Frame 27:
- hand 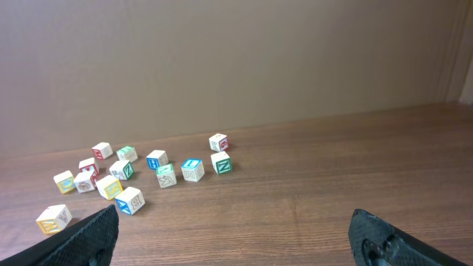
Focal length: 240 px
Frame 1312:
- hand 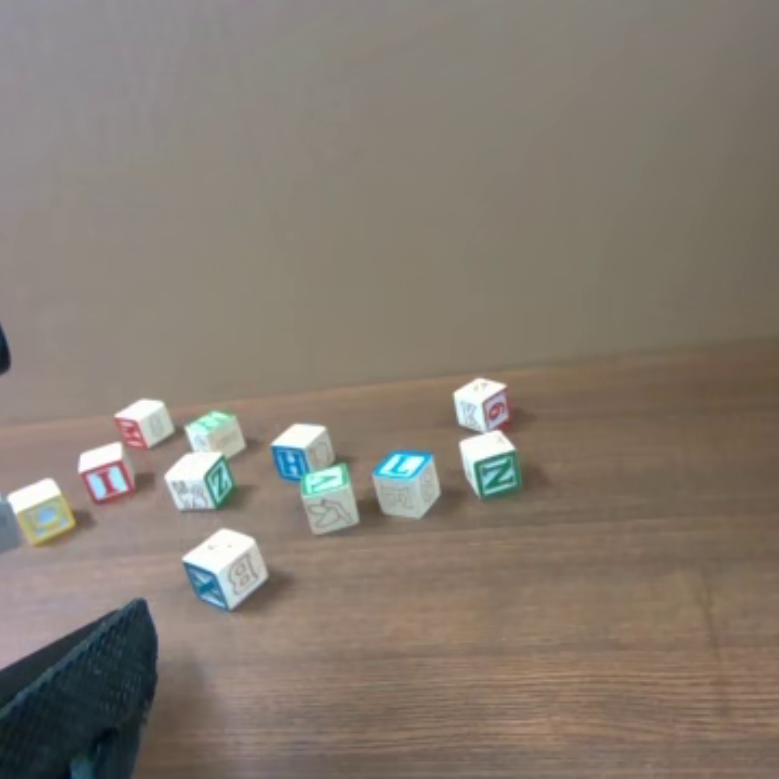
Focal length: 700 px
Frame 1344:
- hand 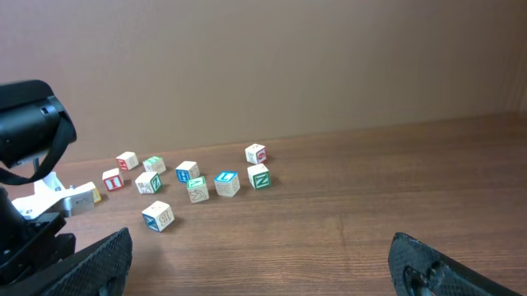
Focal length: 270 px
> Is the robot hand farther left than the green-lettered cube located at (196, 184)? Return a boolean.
False
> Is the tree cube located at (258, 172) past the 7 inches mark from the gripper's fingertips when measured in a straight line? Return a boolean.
True
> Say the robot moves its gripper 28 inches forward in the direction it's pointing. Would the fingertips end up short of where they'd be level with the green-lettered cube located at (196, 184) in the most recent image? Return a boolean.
False
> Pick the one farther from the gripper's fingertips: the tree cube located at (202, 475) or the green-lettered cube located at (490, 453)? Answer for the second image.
The tree cube.
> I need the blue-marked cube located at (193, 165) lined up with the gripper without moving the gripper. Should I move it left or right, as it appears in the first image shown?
Right.
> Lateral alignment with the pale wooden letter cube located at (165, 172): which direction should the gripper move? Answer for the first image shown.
Left.
